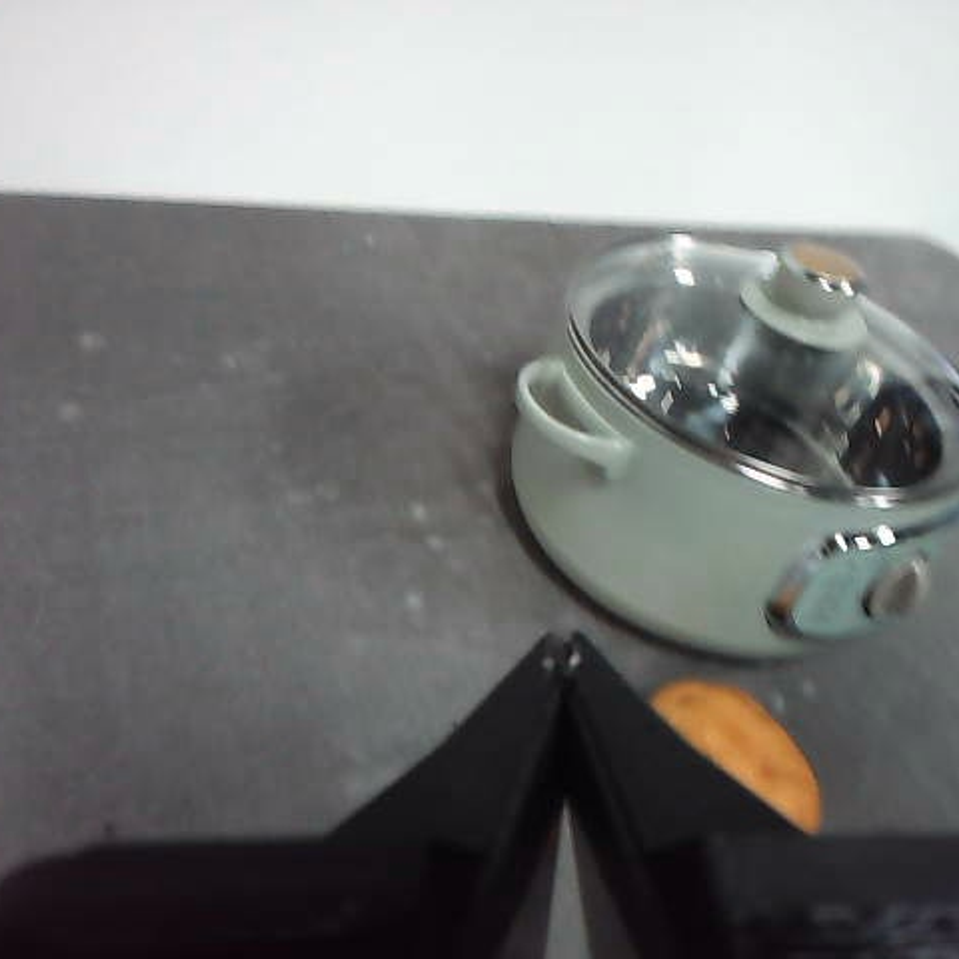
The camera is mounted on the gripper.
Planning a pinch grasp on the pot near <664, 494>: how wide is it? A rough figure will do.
22 centimetres
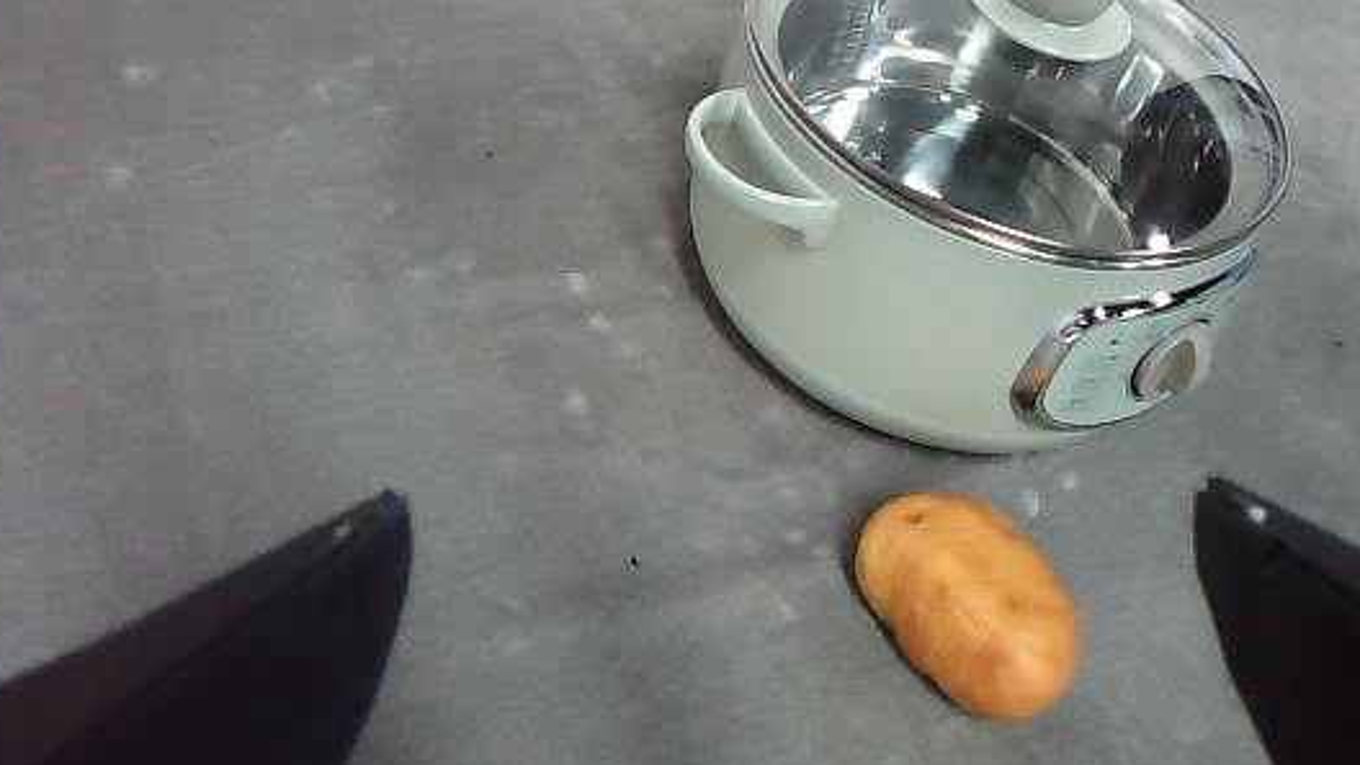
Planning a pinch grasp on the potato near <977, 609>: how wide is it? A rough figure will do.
6 centimetres
